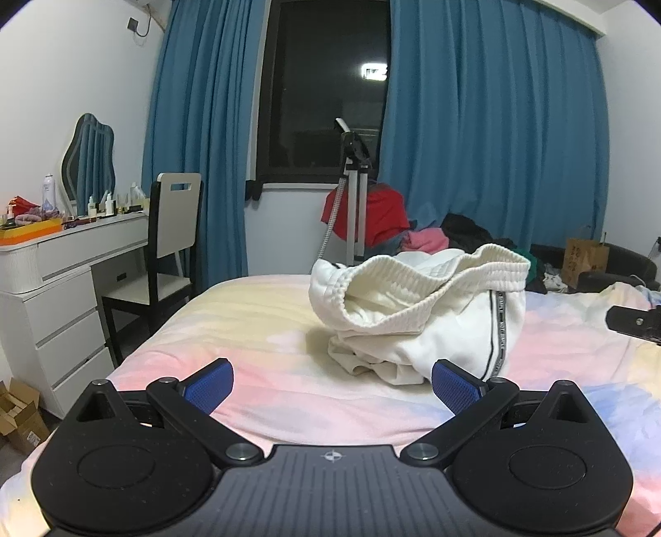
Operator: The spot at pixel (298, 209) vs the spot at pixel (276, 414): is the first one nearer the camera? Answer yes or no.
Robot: No.
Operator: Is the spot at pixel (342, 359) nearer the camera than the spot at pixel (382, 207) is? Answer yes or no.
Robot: Yes.
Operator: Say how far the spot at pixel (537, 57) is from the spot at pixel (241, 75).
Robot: 206 centimetres.
